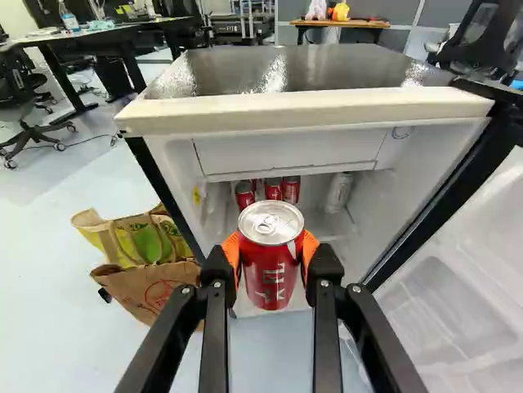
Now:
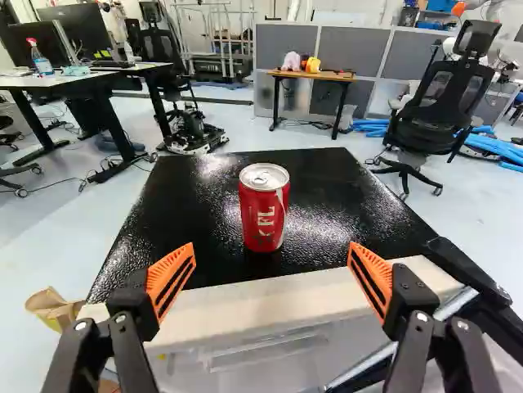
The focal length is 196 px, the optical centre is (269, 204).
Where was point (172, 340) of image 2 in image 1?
[208, 111]
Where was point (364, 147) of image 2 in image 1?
hidden
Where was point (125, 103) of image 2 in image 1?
[149, 69]
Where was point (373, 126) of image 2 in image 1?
hidden
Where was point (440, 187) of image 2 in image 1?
hidden
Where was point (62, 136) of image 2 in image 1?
[91, 100]
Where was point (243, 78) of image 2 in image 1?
[263, 39]
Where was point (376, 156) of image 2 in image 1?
hidden
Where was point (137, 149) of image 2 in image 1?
hidden
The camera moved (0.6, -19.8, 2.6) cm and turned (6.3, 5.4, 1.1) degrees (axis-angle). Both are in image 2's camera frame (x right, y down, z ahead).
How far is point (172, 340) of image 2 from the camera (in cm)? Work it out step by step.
Same point in image 1: (208, 111)
Lens distortion: small
Without the rotation = (208, 111) rotated by (-6.3, -5.4, -1.1) degrees = (189, 135)
Disparity in y = 135 - 340 = -205 px
Pixels from centre = 135 - 204 = -69 px
Depth = (focal length × move down - pixels from centre × move ahead) / disparity = (196 × (-19.8) - (-69) × 2.6) / (-205) = (-3880.8 - (-179.4)) / (-205) = -3701.4 / (-205) = 18.1 cm
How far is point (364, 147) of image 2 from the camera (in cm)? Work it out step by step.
Same point in image 1: hidden, so can't triangulate
Depth by eye ≈ 246.7 cm
